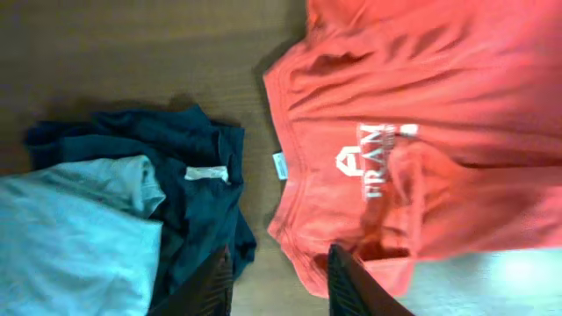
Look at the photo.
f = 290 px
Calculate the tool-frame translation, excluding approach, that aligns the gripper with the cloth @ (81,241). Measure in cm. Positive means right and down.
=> -20.0, 12.7
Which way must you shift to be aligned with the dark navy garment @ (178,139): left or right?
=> left
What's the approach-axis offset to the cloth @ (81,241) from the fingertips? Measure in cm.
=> 14.5
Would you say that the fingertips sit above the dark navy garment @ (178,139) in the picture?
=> no
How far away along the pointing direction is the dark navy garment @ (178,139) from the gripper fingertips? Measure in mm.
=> 245
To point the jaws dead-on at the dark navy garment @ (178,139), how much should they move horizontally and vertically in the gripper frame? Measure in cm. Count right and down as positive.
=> -12.3, 5.7
